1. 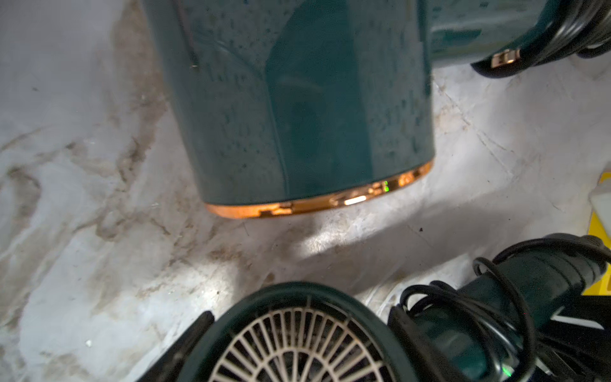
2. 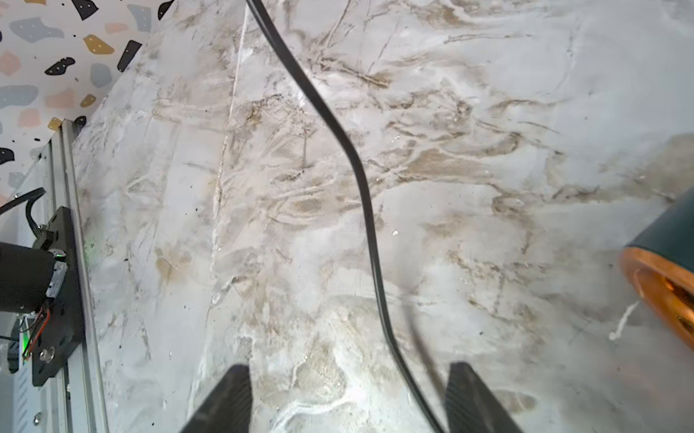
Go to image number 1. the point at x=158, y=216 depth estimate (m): 0.105
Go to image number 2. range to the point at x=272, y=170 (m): 0.294
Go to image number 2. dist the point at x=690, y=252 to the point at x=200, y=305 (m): 0.288
